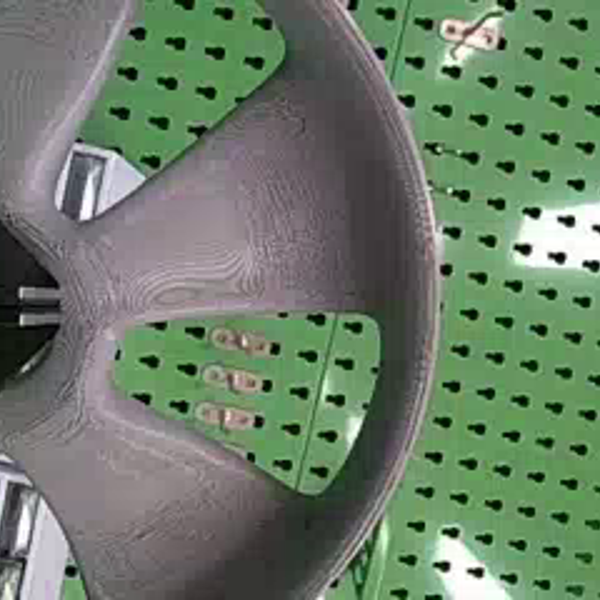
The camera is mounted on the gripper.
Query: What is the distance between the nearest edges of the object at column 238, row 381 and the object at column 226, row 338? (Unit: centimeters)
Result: 2.1
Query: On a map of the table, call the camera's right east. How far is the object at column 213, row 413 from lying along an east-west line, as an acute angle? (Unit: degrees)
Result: 17
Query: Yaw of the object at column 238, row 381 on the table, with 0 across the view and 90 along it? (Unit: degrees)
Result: 15
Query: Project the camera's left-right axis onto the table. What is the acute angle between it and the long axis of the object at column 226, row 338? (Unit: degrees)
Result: 13
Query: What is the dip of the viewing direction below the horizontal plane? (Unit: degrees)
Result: 83
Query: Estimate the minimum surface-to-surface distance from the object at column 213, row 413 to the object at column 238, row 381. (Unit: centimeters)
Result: 1.9
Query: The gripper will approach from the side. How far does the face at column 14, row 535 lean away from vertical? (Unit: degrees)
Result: 82
